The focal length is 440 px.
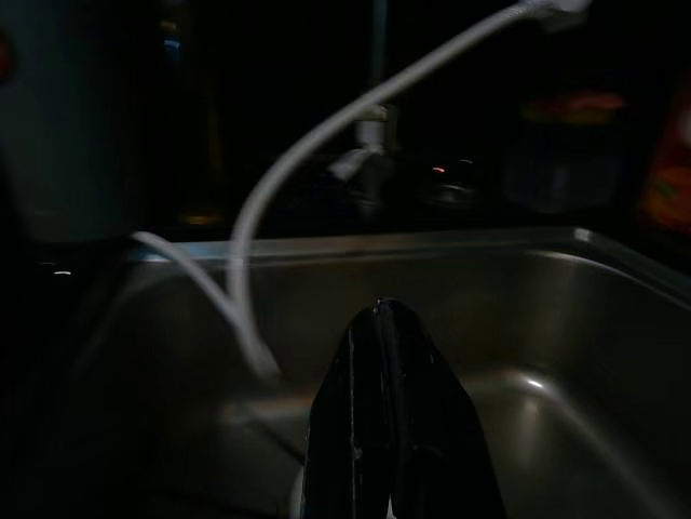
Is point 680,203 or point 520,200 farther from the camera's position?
point 520,200

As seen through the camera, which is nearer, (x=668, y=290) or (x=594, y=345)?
(x=668, y=290)

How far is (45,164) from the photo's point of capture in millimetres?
358

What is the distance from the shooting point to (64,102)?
0.342m

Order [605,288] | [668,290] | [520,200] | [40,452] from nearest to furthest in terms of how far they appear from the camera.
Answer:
[40,452] < [668,290] < [605,288] < [520,200]

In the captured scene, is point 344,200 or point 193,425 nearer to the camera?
point 193,425

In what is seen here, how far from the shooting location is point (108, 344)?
12.94 inches

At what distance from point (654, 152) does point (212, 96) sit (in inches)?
19.22

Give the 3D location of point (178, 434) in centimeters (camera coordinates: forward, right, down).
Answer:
(43.7, -16.6, 18.5)

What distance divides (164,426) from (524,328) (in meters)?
0.419

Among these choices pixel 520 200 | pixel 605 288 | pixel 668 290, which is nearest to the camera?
pixel 668 290

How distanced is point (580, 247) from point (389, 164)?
0.258m

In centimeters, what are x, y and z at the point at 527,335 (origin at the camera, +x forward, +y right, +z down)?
(53.3, 22.8, 10.5)

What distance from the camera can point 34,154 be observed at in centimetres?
35.3

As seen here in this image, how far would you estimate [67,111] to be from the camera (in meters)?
0.345

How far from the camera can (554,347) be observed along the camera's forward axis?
52.2 cm

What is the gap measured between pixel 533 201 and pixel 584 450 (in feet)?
0.945

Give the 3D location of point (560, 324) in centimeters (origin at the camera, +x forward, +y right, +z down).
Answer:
(50.9, 25.8, 8.8)

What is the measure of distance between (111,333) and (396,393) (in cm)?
32.9

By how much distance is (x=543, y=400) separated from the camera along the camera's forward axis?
20.60 inches

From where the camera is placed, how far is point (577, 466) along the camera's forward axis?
17.90 inches

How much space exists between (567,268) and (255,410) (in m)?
0.388

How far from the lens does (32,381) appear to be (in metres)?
0.250
